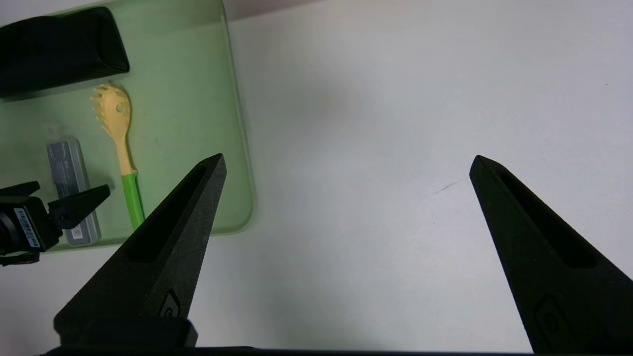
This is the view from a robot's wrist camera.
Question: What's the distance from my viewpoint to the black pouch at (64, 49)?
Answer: 32.3 cm

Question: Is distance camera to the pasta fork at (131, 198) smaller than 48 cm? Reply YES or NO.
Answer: YES

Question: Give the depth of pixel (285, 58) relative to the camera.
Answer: 33.1 cm

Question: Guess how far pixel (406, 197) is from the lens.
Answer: 33.2 cm

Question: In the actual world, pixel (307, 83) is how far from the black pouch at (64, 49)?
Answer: 24.9 cm

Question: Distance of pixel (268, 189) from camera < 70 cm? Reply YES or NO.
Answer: YES

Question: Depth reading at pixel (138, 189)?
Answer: 37.3 cm

